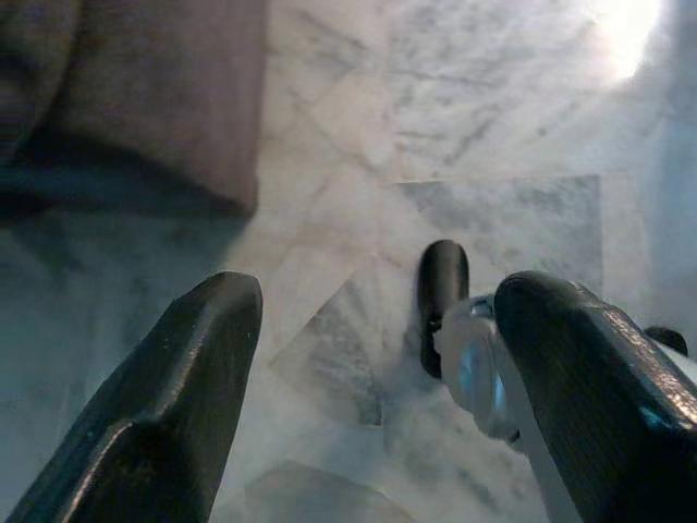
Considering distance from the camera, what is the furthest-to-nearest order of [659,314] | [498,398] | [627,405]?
[659,314]
[498,398]
[627,405]

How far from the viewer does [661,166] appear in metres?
0.618

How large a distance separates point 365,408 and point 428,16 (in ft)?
1.899

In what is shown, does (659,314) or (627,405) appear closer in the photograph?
(627,405)

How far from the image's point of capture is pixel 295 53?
65.9cm

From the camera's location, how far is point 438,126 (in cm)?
64.3

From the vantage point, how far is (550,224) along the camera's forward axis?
63.0cm

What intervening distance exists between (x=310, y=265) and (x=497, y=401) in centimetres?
39.1

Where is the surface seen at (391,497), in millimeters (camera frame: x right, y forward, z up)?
(56, 645, -345)

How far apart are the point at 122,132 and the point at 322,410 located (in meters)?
0.518

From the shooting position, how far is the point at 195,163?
303 millimetres

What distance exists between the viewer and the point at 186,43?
28.1 centimetres

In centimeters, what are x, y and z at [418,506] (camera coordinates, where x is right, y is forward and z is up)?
(9.5, 64.1, -35.5)

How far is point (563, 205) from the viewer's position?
0.629m

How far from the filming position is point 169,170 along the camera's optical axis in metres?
0.278

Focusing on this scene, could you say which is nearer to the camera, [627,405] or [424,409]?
[627,405]

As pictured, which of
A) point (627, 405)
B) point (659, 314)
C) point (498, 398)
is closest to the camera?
point (627, 405)

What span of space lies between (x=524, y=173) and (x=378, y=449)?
0.451 m

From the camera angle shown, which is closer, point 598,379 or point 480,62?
point 598,379

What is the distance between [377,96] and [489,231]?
10.08 inches

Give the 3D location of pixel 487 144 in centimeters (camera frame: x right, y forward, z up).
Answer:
(19.3, 63.7, 16.8)

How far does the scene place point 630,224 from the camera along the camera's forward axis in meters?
0.622

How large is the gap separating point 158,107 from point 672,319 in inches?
27.16
